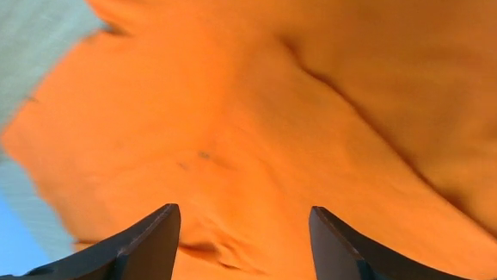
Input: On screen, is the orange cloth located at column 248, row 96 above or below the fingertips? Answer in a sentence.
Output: The orange cloth located at column 248, row 96 appears above the fingertips in the picture.
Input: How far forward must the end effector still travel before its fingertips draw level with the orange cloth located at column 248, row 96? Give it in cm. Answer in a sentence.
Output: Projected onto the approach axis, the distance from the fingertips to the orange cloth located at column 248, row 96 comes to 7.3 centimetres.
